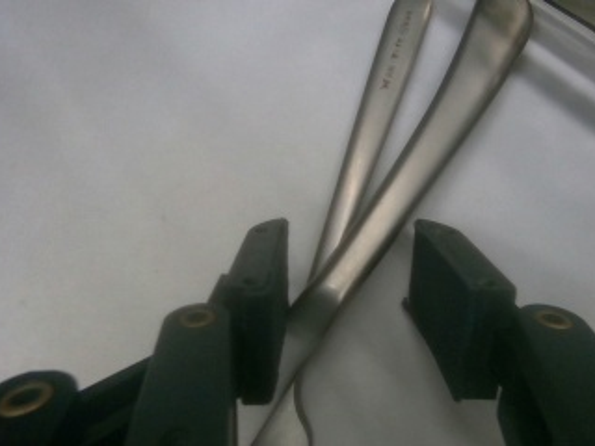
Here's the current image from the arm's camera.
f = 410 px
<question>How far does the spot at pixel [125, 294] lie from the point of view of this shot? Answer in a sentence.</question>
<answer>It's roughly 5.2 in from the lens.</answer>
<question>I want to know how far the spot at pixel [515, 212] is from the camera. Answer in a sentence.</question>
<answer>The camera is 4.2 in from the spot at pixel [515, 212].</answer>
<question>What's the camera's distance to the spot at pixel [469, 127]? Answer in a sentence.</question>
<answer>The depth is 4.4 in.</answer>
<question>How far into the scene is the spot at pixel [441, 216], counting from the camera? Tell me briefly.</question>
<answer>About 4.4 in.</answer>
